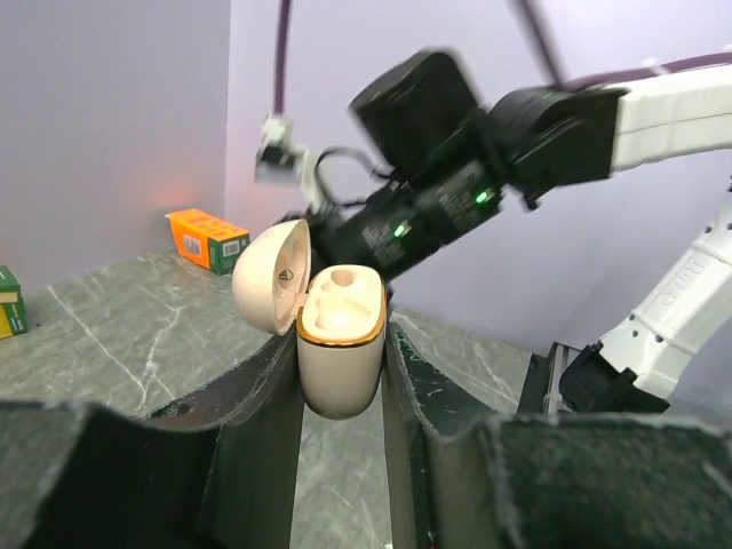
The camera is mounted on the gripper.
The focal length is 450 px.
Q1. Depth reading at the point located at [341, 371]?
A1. The camera is 10.8 cm from the point located at [341, 371].

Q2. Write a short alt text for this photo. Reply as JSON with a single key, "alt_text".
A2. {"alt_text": "Dark gripper fingers holding an open white earbud-style case over a grey marbled surface, with a robot arm behind it"}

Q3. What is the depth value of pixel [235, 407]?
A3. That's 7.8 cm.

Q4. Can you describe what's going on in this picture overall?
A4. A dark gripper holds a small, open white case with a gold-coloured rim above a grey marble-patterned surface. Behind it is a blurry black and white robot arm with green lights. Small colourful boxes sit on the surface to the left, near plain pale walls.

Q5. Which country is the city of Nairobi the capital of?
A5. Kenya

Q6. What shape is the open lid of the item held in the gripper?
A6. Rounded, like a shallow dome

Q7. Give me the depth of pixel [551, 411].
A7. Maybe 59.8 cm.

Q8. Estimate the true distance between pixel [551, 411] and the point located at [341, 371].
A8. Roughly 57.5 cm.

